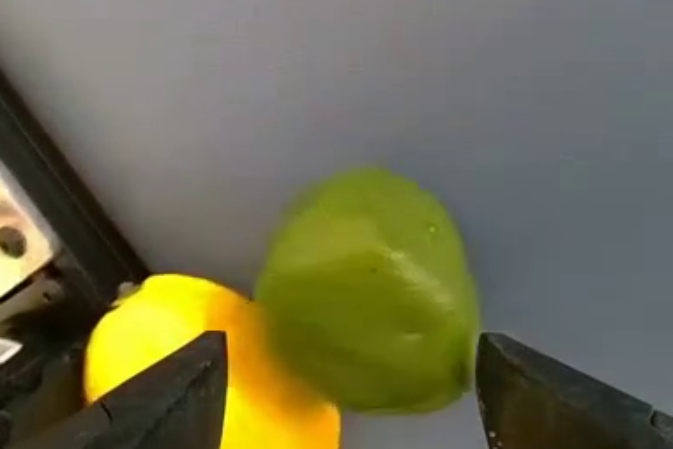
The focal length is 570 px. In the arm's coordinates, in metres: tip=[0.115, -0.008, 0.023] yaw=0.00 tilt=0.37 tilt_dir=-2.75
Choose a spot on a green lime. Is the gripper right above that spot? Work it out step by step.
Green lime: pixel (370, 294)
Spot straight below the gripper: (336, 355)
Gap right in the picture ≈ 0.005 m
Gap up in the picture ≈ 0.014 m
Picture right, in the arm's axes = (cos(yaw), sin(yaw)) = (cos(0.00), sin(0.00)) = (1.000, 0.000)
Picture up, in the arm's axes = (-sin(yaw), cos(yaw)) = (0.000, 1.000)
Move = gap right × picture right + gap up × picture up = 0.005 × (1.000, 0.000) + 0.014 × (0.000, 1.000) = (0.005, 0.014) m
Goal = tip + move = (0.115, -0.008) + (0.005, 0.014) = (0.120, 0.006) m
Length of the move = √(0.005² + 0.014²) = 0.015 m
Lined up (within 0.02 m)? 0.015 < 0.02, so yes
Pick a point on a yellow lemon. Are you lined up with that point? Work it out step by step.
Yellow lemon: pixel (279, 442)
Spot straight below the gripper: (336, 355)
Gap right in the picture ≈ -0.011 m
Gap up in the picture ≈ -0.026 m
Picture right, in the arm's axes = (cos(yaw), sin(yaw)) = (cos(0.00), sin(0.00)) = (1.000, 0.000)
Picture up, in the arm's axes = (-sin(yaw), cos(yaw)) = (0.000, 1.000)
Move = gap right × picture right + gap up × picture up = -0.011 × (1.000, 0.000) + (-0.026) × (0.000, 1.000) = (-0.011, -0.026) m
Goal = tip + move = (0.115, -0.008) + (-0.011, -0.026) = (0.104, -0.034) m
Length of the move = √((-0.011)² + (-0.026)²) = 0.028 m
Lined up (within 0.02 m)? 0.028 ≥ 0.02, so no
